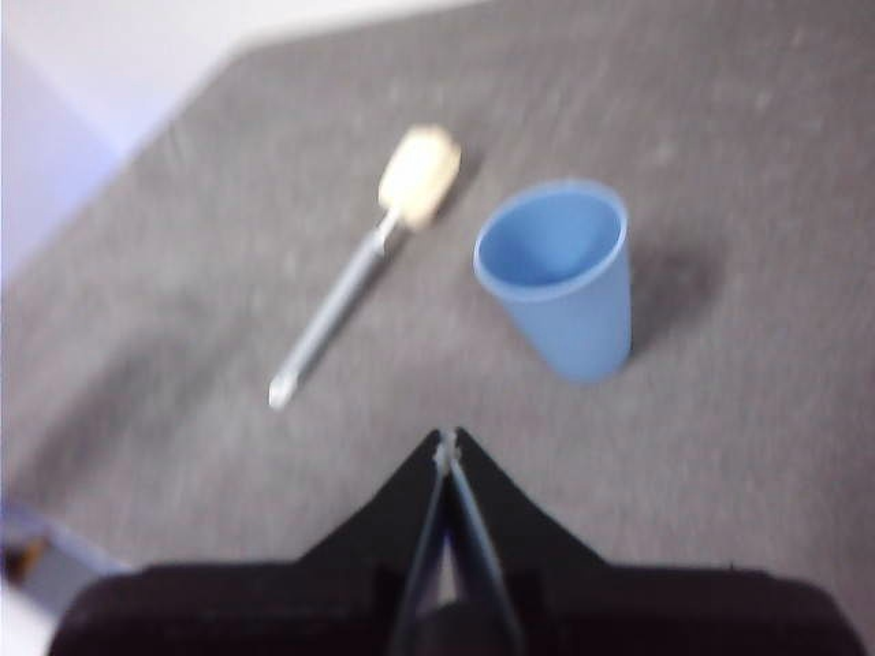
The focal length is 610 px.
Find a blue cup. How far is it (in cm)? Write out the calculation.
Position in the image: (551, 253)
Edges: (548, 183), (555, 370)
Size in pixels = √((555 - 548)² + (370 - 183)²) = 187 px
Real size ≈ 11.5 cm
Distance from the camera = focal length · real size / size in pixels = 610 · 11.5 / 187 = 37.5 cm
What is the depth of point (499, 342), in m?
0.435
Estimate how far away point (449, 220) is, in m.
0.537
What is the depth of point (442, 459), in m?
0.113
